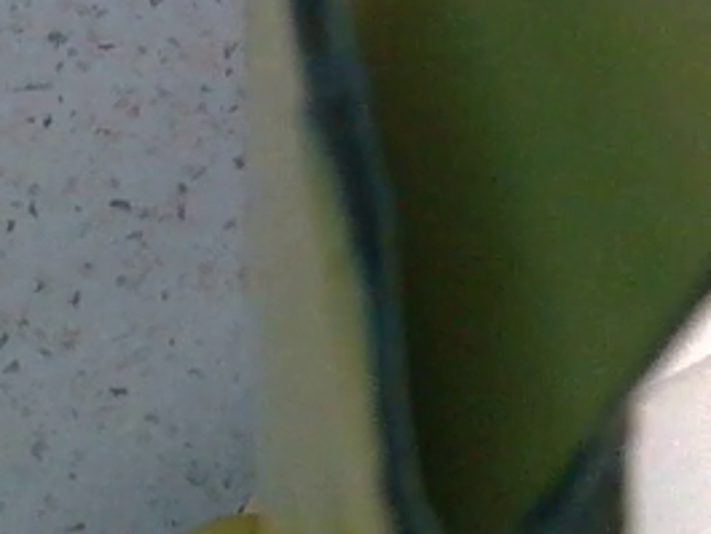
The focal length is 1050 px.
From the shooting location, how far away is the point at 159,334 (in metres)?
0.195

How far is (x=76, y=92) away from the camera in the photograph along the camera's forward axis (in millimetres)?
204

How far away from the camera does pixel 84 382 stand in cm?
18.9

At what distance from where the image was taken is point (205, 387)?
0.194 m

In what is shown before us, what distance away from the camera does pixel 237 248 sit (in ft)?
0.667

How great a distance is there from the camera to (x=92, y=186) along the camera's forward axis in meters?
0.200

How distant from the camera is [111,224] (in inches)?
7.82

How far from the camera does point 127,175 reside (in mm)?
202
